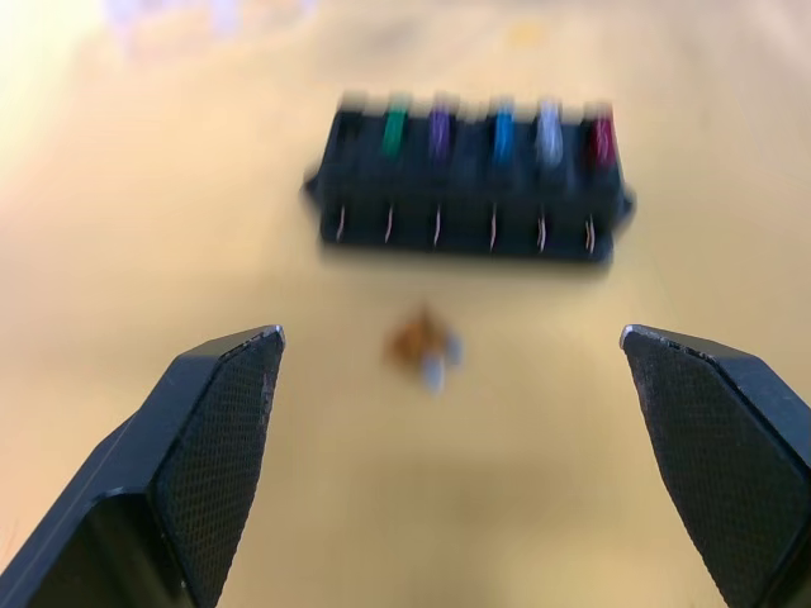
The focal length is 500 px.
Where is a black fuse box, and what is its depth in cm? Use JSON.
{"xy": [469, 202], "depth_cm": 15.2}
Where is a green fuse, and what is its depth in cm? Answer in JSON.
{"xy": [395, 119], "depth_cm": 16.1}
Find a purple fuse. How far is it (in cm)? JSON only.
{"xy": [440, 119], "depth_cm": 16.0}
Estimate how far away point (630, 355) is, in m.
0.100
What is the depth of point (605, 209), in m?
0.149
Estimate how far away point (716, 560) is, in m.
0.073
